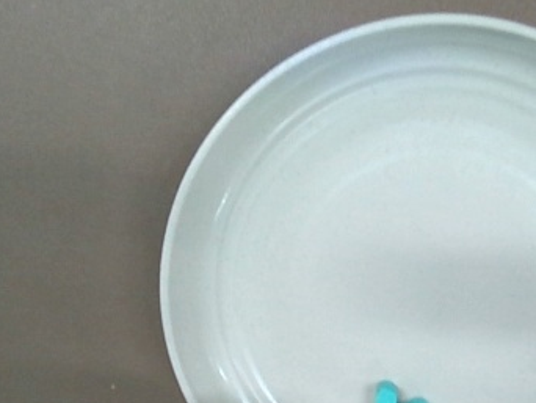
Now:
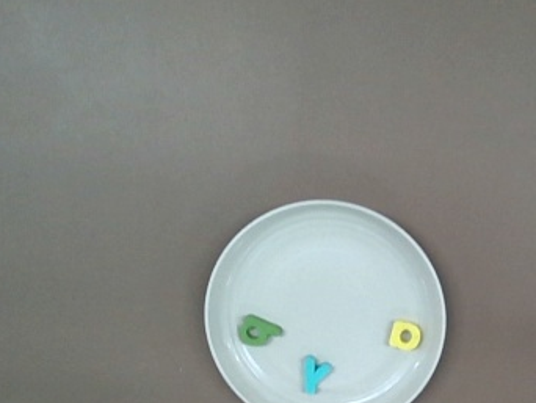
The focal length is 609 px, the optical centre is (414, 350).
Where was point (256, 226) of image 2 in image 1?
[296, 74]
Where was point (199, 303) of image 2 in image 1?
[157, 252]
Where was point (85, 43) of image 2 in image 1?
out of view
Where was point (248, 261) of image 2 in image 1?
[270, 163]
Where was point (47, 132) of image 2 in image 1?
out of view
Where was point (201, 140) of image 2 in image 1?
out of view
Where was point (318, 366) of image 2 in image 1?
out of view
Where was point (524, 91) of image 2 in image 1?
out of view
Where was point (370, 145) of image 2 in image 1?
out of view
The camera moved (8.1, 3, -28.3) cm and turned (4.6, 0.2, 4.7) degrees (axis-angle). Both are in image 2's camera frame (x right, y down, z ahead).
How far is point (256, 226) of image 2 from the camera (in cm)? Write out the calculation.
In image 1: (296, 74)
Lens distortion: small
With the camera's turn undone = (296, 74) rotated by (-4.6, -0.2, -4.7) degrees = (278, 141)
Shift in y = 141 − 226 = -85 px
Pixels from centre = 141 − 350 = -209 px
Depth = (focal length × move down − pixels from centre × move ahead) ÷ shift = (609 × 3 − (-209) × (-28.3)) ÷ (-85) = (1827 − 5914.7) ÷ (-85) = -4087.7 ÷ (-85) = 48.1 cm
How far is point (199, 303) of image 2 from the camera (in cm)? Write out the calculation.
In image 1: (157, 252)
Lens distortion: small
With the camera's turn undone = (157, 252) rotated by (-4.6, -0.2, -4.7) degrees = (151, 323)
Shift in x = 151 − 199 = -48 px
Pixels from centre = 151 − 414 = -263 px
Depth = (focal length × move right − pixels from centre × move ahead) ÷ shift = (609 × 8.1 − (-263) × (-28.3)) ÷ (-48) = (4932.9 − 7442.9) ÷ (-48) = -2510 ÷ (-48) = 52.3 cm
